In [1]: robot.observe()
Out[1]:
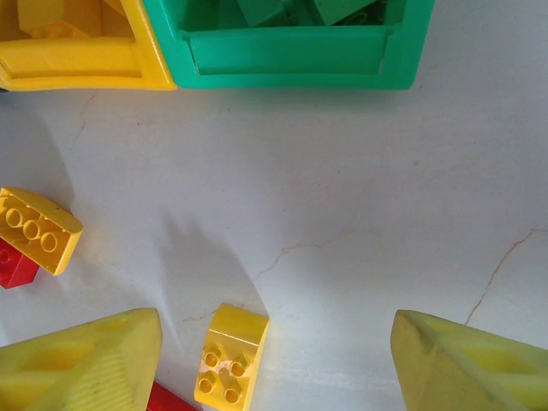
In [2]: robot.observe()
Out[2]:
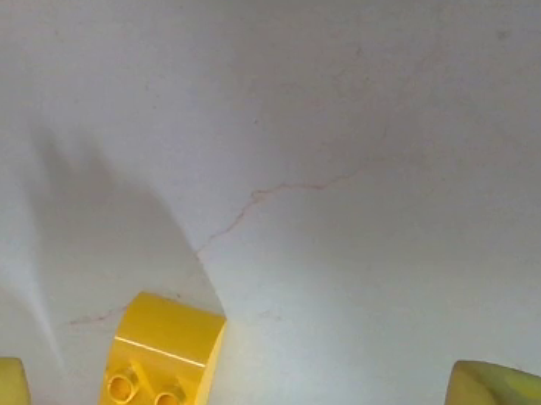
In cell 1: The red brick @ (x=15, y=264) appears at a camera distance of 8.8 in.
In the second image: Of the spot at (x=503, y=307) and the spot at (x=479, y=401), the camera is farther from the spot at (x=503, y=307).
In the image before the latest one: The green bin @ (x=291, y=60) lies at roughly 6.1 in from the camera.
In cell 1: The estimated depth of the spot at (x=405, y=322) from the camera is 3.4 in.
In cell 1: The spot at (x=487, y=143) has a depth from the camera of 6.8 in.
